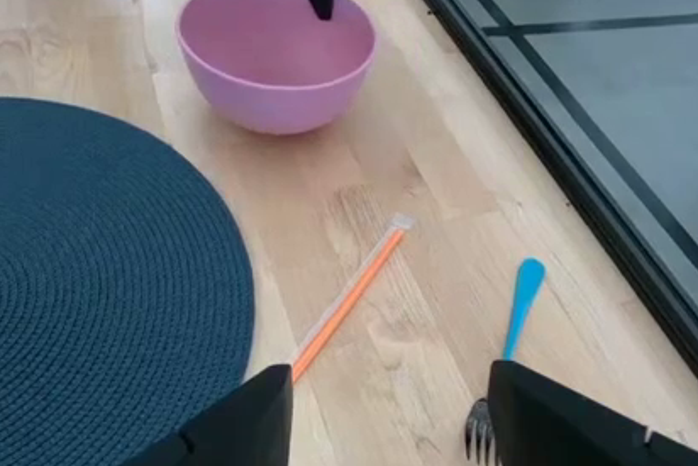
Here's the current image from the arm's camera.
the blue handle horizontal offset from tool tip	right 13.1 centimetres
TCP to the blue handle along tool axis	28.2 centimetres
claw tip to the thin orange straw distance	27.3 centimetres
